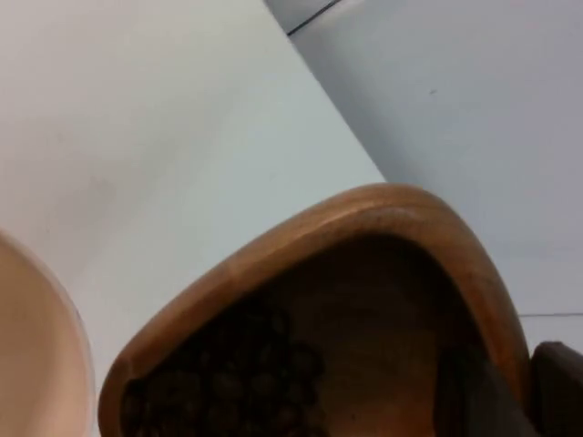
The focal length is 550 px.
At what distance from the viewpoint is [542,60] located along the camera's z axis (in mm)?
432

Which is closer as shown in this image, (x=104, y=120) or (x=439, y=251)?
(x=439, y=251)

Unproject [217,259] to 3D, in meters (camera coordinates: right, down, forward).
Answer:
(-0.057, 0.020, 0.429)

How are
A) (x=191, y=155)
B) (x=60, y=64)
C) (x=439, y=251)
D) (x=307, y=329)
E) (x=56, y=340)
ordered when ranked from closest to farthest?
(x=439, y=251) → (x=307, y=329) → (x=56, y=340) → (x=60, y=64) → (x=191, y=155)

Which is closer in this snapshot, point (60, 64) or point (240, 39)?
point (60, 64)

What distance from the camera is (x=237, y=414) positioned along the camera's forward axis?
4.84 inches

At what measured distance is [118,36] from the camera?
0.406 meters

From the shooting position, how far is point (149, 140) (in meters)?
0.409

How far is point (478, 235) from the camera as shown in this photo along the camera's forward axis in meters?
0.596

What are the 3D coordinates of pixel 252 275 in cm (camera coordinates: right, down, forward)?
(-0.7, 0.8, 10.5)

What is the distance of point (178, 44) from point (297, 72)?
0.391 feet

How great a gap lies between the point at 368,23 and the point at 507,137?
15.9cm

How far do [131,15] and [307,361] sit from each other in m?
0.367

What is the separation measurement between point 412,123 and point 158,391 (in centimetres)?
46.8

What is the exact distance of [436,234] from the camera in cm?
10.4

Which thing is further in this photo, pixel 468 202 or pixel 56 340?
pixel 468 202

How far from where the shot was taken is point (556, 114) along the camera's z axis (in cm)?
45.6

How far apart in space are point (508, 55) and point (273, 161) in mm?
206

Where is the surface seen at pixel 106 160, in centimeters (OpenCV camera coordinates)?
(-12.7, -5.1, 38.6)

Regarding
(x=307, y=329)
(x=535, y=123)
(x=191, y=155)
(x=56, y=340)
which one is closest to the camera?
(x=307, y=329)

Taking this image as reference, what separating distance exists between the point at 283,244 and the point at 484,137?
1.480ft

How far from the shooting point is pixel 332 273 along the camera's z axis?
0.389 ft

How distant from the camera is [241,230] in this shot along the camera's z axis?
0.446 metres
